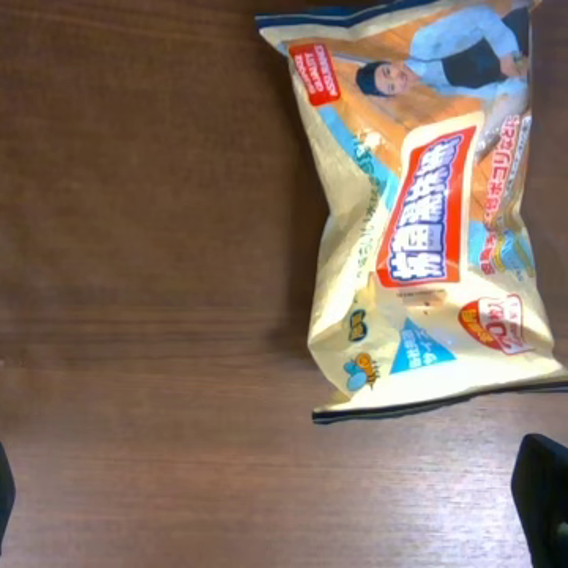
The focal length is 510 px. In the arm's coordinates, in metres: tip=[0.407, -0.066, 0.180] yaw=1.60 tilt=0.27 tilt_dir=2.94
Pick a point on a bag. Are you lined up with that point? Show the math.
Bag: pixel (439, 207)
Going straight down, the gripper lands at: (245, 280)
Error right in the picture ≈ 0.094 m
Error up in the picture ≈ 0.042 m
Picture right, in the arm's axes = (cos(yaw), sin(yaw)) = (cos(1.60), sin(1.60)) = (-0.029, 1.000)
Picture up, in the arm's axes = (-sin(yaw), cos(yaw)) = (-1.000, -0.029)
Move = error right * picture right + error up * picture up = 0.094 * (-0.029, 1.000) + 0.042 * (-1.000, -0.029) = (-0.045, 0.093) m
Target = tip + move = (0.407, -0.066) + (-0.045, 0.093) = (0.362, 0.027) m
Distance to move = sqrt((-0.045)^2 + 0.093^2) = 0.103 m
Lined up (within 0.02 m)? 0.103 >= 0.02, so no
